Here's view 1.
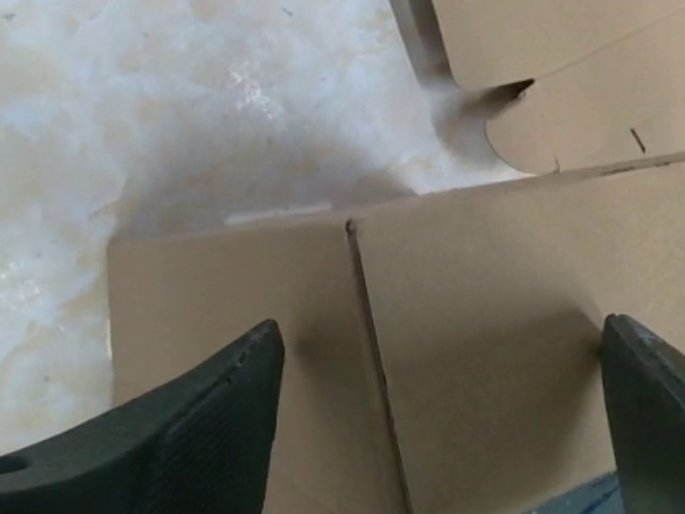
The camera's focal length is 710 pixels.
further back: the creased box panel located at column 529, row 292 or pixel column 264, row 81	pixel column 264, row 81
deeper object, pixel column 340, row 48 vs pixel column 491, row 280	pixel column 340, row 48
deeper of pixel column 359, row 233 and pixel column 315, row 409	pixel column 315, row 409
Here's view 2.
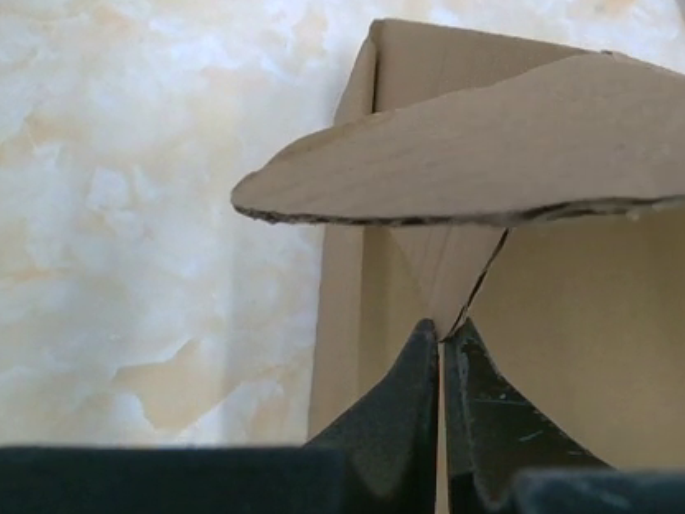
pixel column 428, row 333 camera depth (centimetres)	12.9
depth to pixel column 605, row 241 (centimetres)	32.8
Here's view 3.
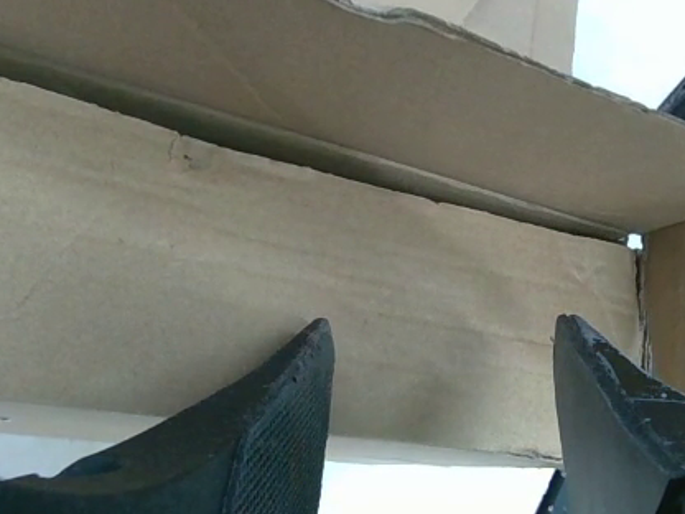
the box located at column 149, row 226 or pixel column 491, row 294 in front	box located at column 149, row 226
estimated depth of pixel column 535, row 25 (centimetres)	45.2
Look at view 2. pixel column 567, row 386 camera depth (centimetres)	30.2
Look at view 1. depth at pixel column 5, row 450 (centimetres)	35.5
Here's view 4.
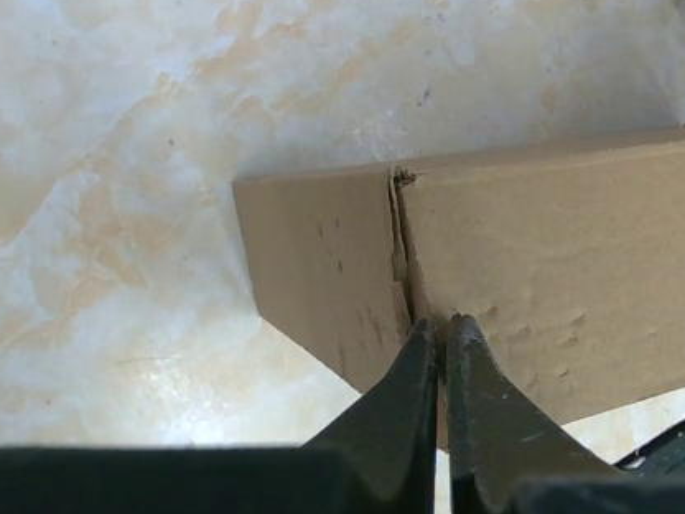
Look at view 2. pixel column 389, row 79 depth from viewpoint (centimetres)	25.0
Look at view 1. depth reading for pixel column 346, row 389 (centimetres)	15.2
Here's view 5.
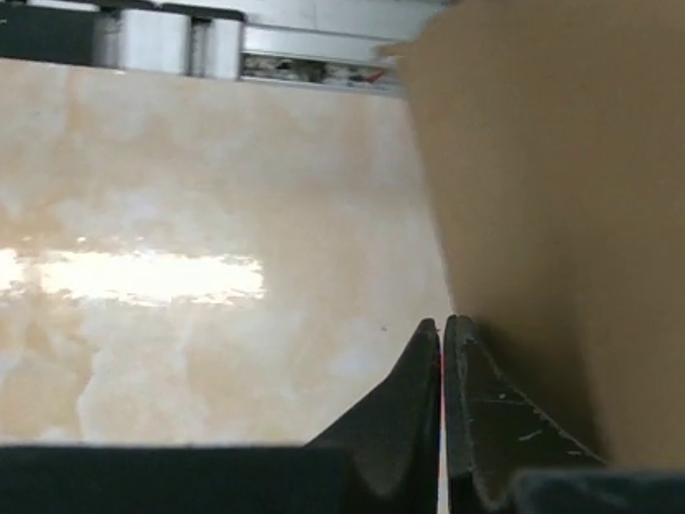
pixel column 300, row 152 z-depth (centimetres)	24.4
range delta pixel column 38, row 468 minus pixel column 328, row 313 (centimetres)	-21.4
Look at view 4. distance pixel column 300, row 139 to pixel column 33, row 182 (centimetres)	10.9
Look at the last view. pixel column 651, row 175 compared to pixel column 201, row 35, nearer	pixel column 651, row 175
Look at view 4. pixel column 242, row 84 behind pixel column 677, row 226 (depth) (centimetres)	15.3
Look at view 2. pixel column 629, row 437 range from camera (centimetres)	30.1
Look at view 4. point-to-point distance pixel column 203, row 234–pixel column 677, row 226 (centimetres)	20.7
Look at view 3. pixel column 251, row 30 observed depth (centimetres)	11.8
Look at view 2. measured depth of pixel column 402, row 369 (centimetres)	11.1
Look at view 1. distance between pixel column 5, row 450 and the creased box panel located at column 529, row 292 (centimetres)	29.1
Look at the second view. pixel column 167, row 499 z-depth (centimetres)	3.4
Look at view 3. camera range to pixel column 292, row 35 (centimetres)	11.7
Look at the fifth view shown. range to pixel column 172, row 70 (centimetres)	25.0
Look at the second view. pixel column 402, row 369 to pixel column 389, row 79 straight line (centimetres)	16.1
